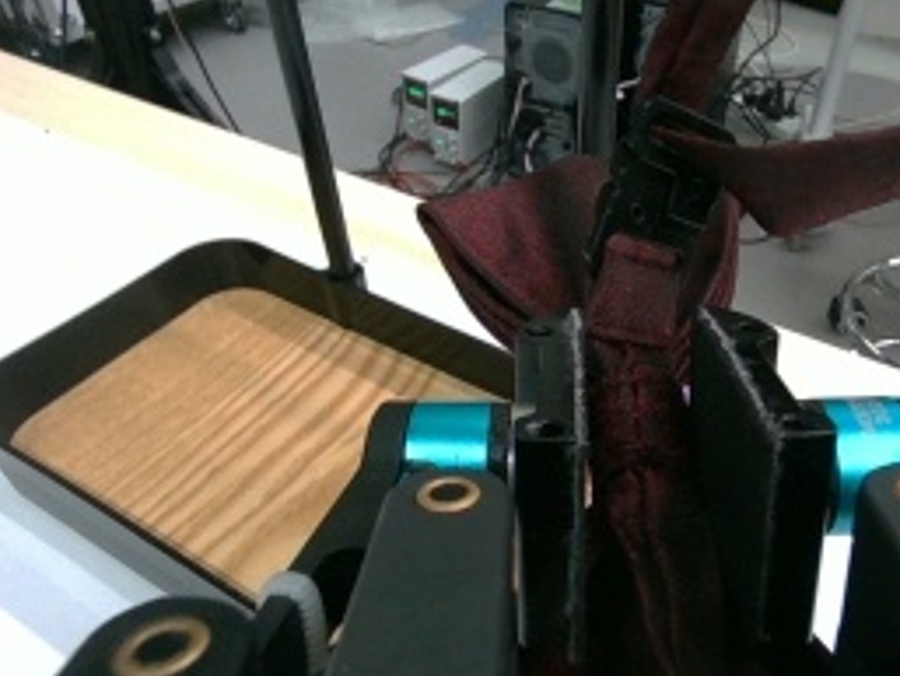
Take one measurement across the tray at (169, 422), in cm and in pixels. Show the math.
Physical span ≈ 10.4 cm
Opposite edges: (67, 523), (367, 292)
Span in the image = √((367 − 67)² + (523 − 292)²) = 379 px
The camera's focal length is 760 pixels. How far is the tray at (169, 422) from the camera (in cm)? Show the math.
Depth = focal length × physical span / span in the image = 760 × 10.4 / 379 = 20.9 cm
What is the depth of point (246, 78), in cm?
193.4
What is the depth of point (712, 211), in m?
0.15
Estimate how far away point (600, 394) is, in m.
0.12
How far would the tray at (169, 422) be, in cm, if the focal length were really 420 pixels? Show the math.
Depth = focal length × physical span / span in the image = 420 × 10.4 / 379 = 11.5 cm
